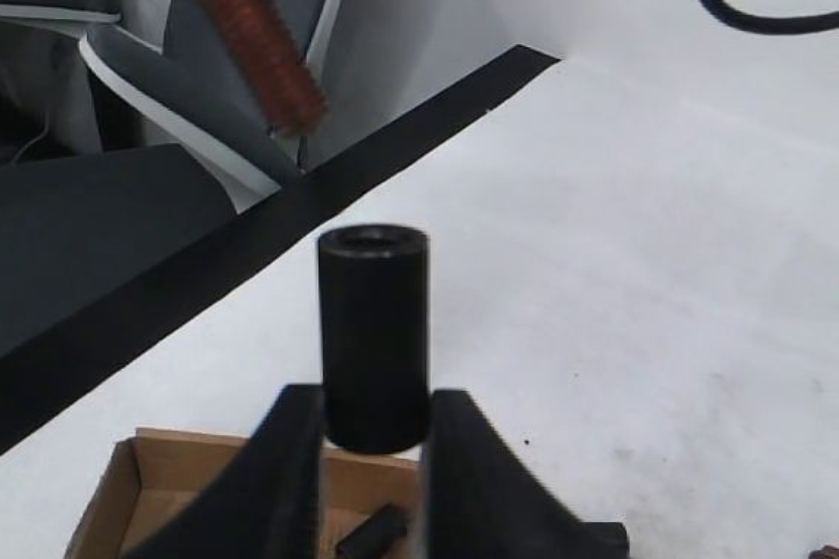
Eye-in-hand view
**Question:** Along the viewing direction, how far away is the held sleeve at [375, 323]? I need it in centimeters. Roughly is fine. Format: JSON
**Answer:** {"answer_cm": 11}

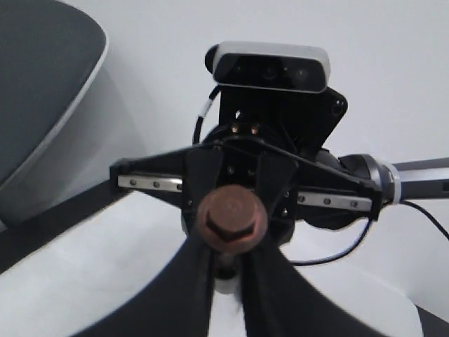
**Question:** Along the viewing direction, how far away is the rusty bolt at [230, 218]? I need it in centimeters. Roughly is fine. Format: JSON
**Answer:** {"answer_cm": 9}

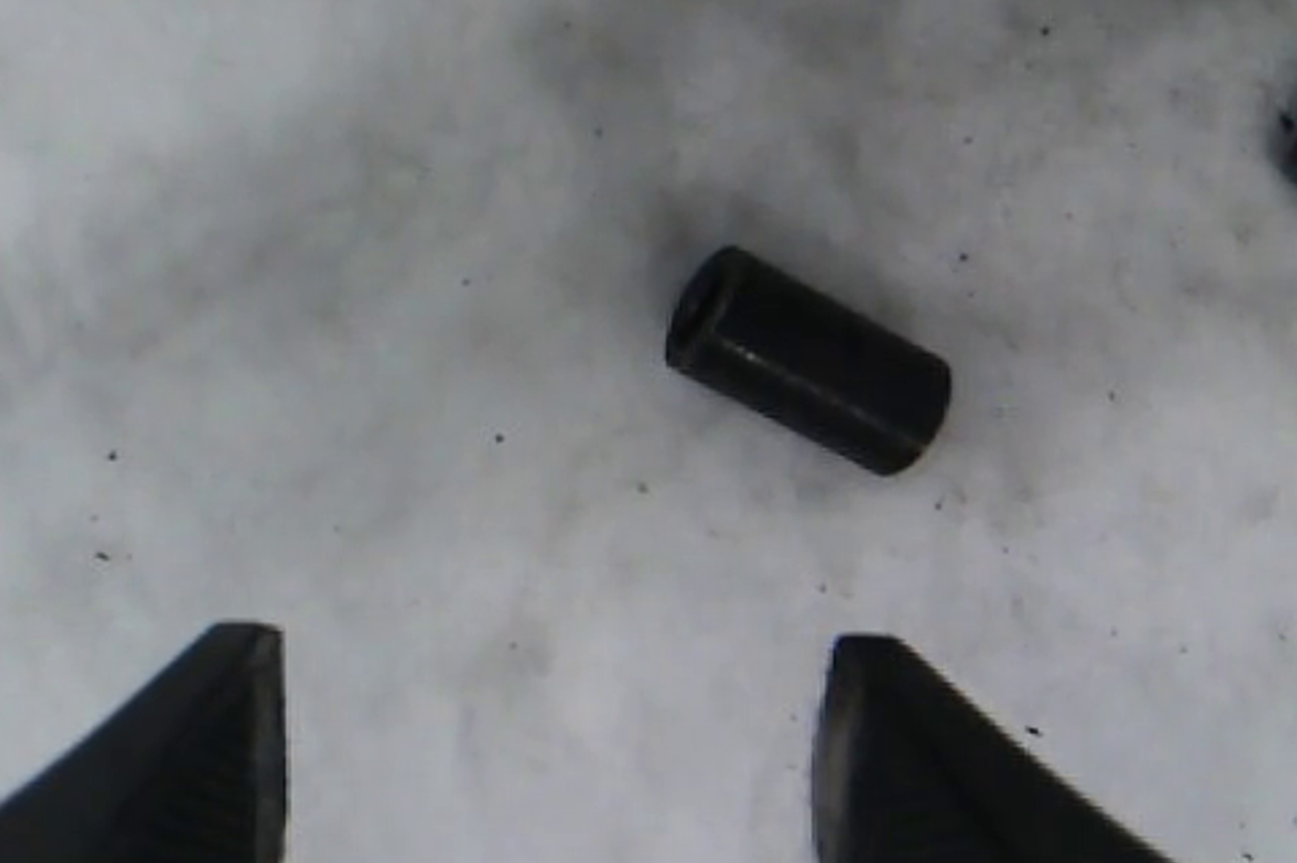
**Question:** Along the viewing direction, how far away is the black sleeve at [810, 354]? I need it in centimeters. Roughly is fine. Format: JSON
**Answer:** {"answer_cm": 16}

